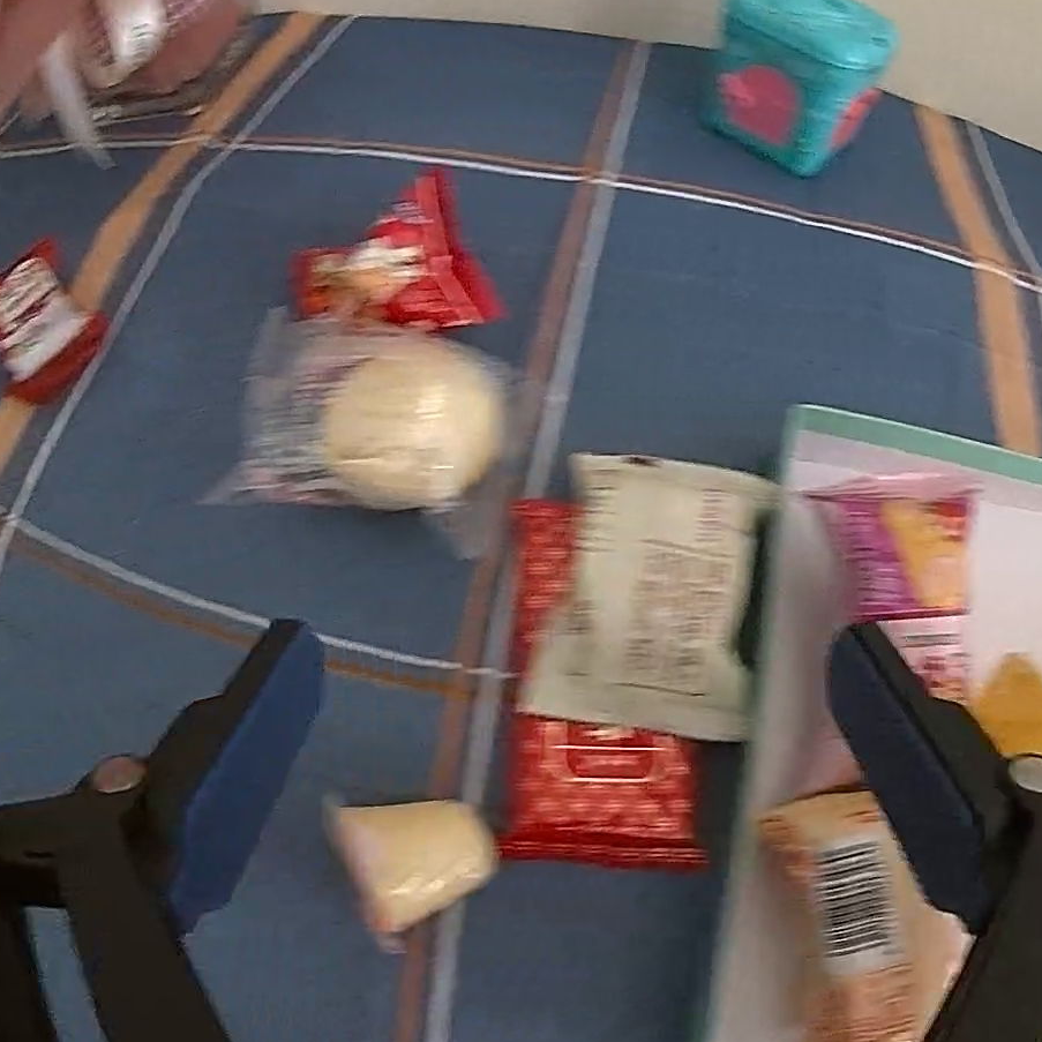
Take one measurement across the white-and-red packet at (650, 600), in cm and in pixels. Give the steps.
Physical span ≈ 8.4 cm
Endpoints: (632, 729), (671, 460)
Span in the image = √((671 - 632)² + (729 - 460)²) = 272 px
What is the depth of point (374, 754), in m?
0.195
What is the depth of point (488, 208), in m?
0.308
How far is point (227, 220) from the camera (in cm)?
29.7
